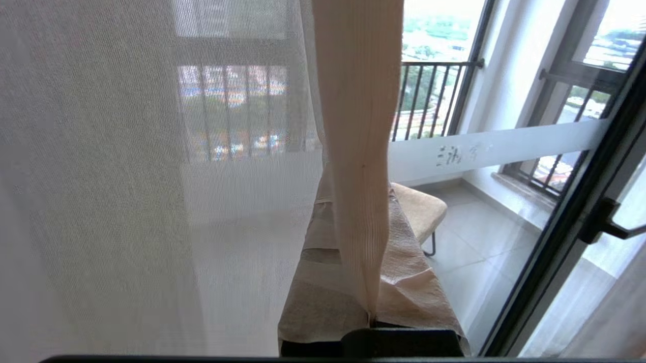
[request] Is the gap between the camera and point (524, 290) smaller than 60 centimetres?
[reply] no
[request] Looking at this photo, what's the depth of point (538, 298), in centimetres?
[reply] 89.2
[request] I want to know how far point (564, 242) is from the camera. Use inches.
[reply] 32.3
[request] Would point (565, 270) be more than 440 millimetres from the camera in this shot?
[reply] yes
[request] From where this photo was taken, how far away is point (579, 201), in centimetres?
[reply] 77.3
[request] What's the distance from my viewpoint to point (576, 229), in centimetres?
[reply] 80.0
